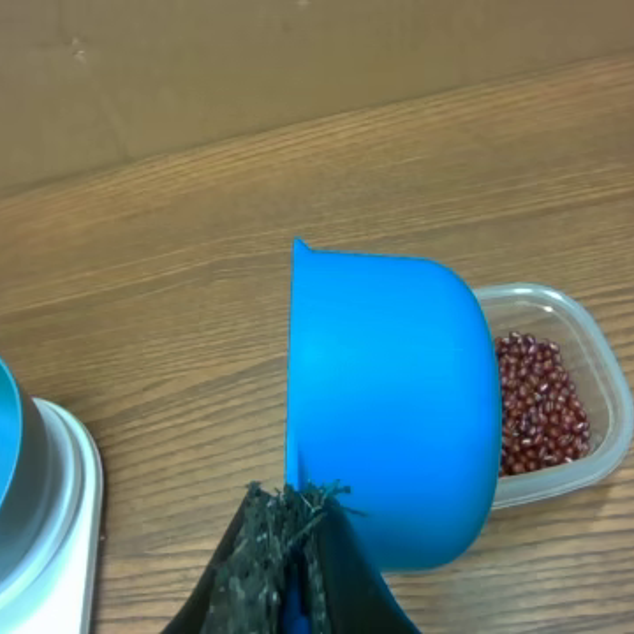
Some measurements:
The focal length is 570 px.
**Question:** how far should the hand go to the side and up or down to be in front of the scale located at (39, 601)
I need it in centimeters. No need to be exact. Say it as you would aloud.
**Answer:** Fifteen centimetres to the left and twenty-one centimetres down

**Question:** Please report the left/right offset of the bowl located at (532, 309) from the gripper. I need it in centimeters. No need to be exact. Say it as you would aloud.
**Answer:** Thirteen centimetres to the right

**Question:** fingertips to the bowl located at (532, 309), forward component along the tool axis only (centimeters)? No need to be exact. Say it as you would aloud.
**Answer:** Twenty-three centimetres

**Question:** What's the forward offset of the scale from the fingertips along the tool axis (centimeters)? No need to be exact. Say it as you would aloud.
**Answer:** Fifteen centimetres

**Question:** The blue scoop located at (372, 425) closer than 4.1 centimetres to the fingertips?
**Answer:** Yes

